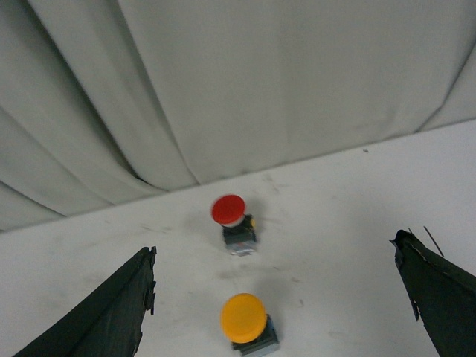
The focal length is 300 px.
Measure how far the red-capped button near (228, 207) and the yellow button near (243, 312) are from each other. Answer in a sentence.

Measured in 3D, the distance from the red-capped button near (228, 207) to the yellow button near (243, 312) is 10.9 cm.

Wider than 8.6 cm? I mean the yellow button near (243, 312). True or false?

false

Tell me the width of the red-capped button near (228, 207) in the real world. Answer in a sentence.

For the red-capped button near (228, 207), the width is 3.5 cm.

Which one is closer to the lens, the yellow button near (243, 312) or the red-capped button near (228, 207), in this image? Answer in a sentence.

The yellow button near (243, 312) and the red-capped button near (228, 207) differ in depth, and the closer of them is the yellow button.

